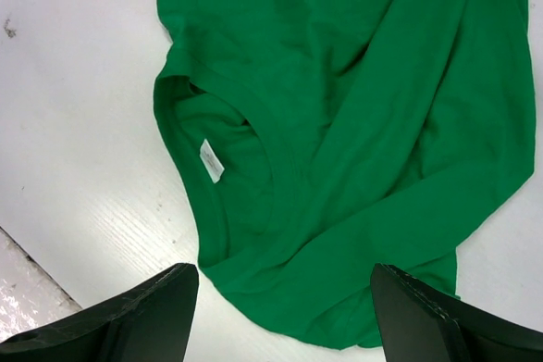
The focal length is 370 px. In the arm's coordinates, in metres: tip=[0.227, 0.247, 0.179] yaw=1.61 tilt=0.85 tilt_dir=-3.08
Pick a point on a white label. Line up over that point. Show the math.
White label: pixel (213, 164)
Spot straight below the gripper: (291, 244)
Gap right in the image ≈ -0.067 m
Gap up in the image ≈ 0.070 m
Image right, in the arm's axes = (cos(yaw), sin(yaw)) = (cos(1.61), sin(1.61)) = (-0.039, 0.999)
Image up, in the arm's axes = (-sin(yaw), cos(yaw)) = (-0.999, -0.039)
Move = gap right · image right + gap up · image up = -0.067 · (-0.039, 0.999) + 0.070 · (-0.999, -0.039) = (-0.067, -0.070) m
Goal = tip + move = (0.227, 0.247) + (-0.067, -0.070) = (0.160, 0.177) m
Length of the move = √((-0.067)² + (-0.070)²) = 0.097 m
Already lined up (within 0.02 m)? 0.097 ≥ 0.02, so no
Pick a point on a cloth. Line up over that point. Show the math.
Cloth: pixel (344, 136)
Spot straight below the gripper: (291, 244)
Gap right in the image ≈ 0.044 m
Gap up in the image ≈ 0.088 m
Image right, in the arm's axes = (cos(yaw), sin(yaw)) = (cos(1.61), sin(1.61)) = (-0.039, 0.999)
Image up, in the arm's axes = (-sin(yaw), cos(yaw)) = (-0.999, -0.039)
Move = gap right · image right + gap up · image up = 0.044 · (-0.039, 0.999) + 0.088 · (-0.999, -0.039) = (-0.090, 0.041) m
Goal = tip + move = (0.227, 0.247) + (-0.090, 0.041) = (0.137, 0.288) m
Length of the move = √((-0.090)² + 0.041²) = 0.099 m
Already lined up (within 0.02 m)? 0.099 ≥ 0.02, so no
